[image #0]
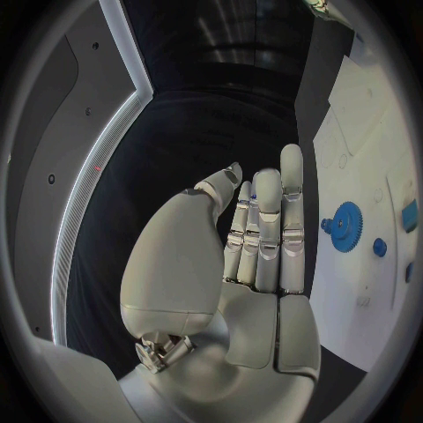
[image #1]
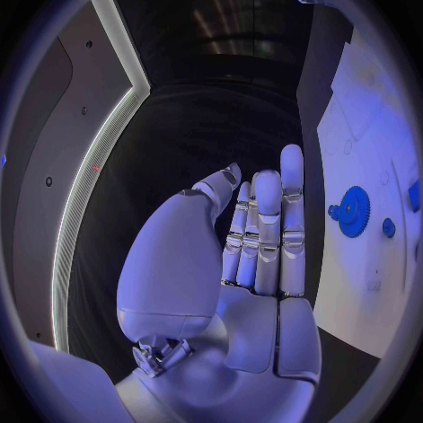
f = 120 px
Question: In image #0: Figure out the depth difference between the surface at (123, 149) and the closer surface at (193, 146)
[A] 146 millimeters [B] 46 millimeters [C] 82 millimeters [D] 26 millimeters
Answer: [A]

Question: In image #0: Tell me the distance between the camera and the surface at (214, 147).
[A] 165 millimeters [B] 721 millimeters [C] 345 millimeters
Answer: [B]

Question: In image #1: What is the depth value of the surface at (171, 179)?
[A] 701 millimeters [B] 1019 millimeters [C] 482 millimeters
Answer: [A]

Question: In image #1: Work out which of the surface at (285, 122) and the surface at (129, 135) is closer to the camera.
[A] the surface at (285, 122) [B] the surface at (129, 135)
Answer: [A]

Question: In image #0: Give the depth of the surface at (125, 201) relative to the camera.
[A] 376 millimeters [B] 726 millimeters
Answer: [B]

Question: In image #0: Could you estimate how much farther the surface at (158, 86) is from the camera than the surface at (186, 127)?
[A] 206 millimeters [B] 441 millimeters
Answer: [A]

